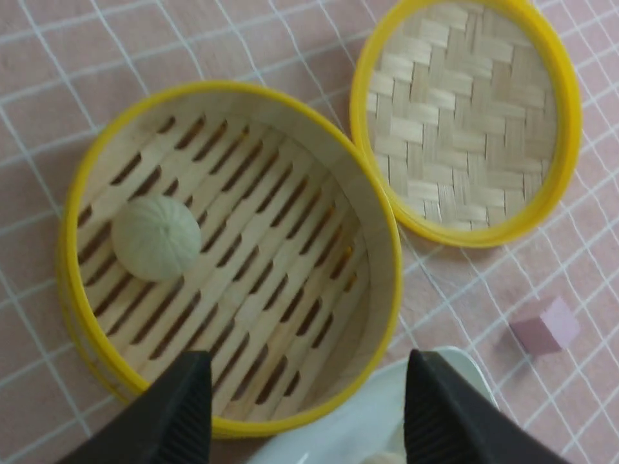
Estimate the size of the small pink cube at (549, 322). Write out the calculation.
Physical size ≈ 4.9 cm
Opposite edges: (523, 344), (568, 308)
Apparent size = √((568 − 523)² + (344 − 308)²) = 58 px
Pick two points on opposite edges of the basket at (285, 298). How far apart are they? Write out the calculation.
Physical size ≈ 21.7 cm
Opposite edges: (69, 195), (395, 322)
Apparent size = √((395 − 69)² + (322 − 195)²) = 350 px
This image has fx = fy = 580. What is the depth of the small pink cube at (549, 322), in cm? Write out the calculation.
Depth = focal length × physical size / apparent size = 580 × 4.9 / 58 = 49.0 cm
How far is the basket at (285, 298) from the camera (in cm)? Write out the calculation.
Depth = focal length × physical size / apparent size = 580 × 21.7 / 350 = 36.0 cm
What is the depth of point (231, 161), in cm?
41.0
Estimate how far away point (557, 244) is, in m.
0.569
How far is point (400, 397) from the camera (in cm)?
43.5
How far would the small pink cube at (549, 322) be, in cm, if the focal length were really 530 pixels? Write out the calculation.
Depth = focal length × physical size / apparent size = 530 × 4.9 / 58 = 44.8 cm
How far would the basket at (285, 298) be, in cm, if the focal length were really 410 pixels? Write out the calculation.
Depth = focal length × physical size / apparent size = 410 × 21.7 / 350 = 25.4 cm
